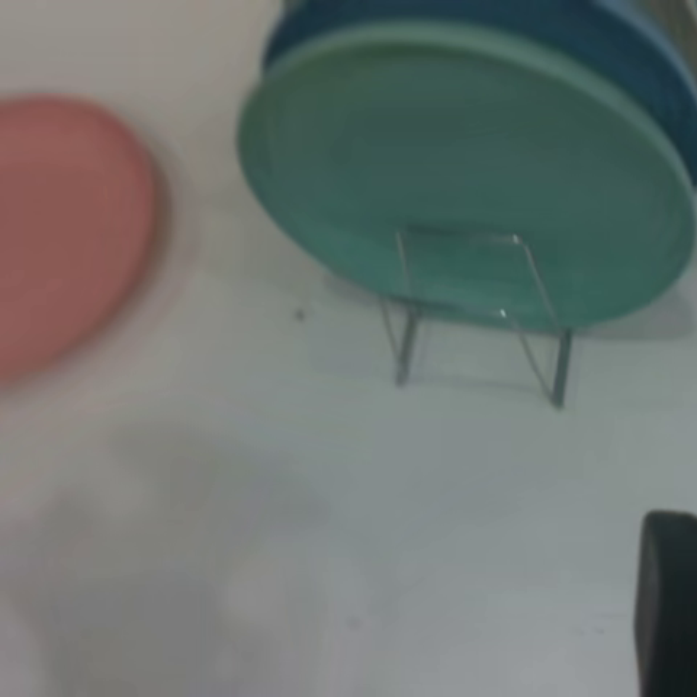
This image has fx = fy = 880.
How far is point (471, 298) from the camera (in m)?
0.460
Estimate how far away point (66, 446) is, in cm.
47.9
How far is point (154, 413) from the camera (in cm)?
47.9
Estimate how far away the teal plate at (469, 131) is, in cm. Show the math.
Physical span ≈ 18.5 cm
Edge pixels: (243, 117), (694, 220)
Apparent span = sqrt((694 - 243)^2 + (220 - 117)^2) = 463 px
Depth = focal length * physical span / apparent span = 880 * 18.5 / 463 = 35.2 cm
